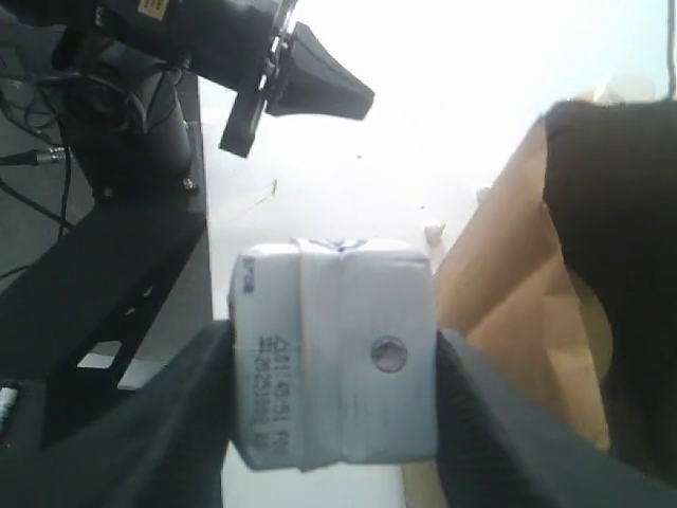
- From the viewpoint of this shot, is the point at x=413, y=69 under 400 mm away?
- no
- distance camera the point at x=275, y=119
No need to be exact.
- I'd estimate 599 mm.
- how far is it the point at x=135, y=434 to the point at x=413, y=69
No need to be exact.
- My estimate is 631 mm.
- Say which is more distant from the camera: the point at x=251, y=229 or the point at x=120, y=471.
- The point at x=251, y=229 is farther.
- does the point at x=71, y=491 sit further than 40 mm away from the lens
- yes
- At what distance from the camera does the point at x=272, y=42 appear? No need to be exact.
- It's about 325 mm away.
- Could you work out the distance between the point at x=120, y=471 and the point at x=251, y=229? No need to be exact.
- Close to 455 mm.
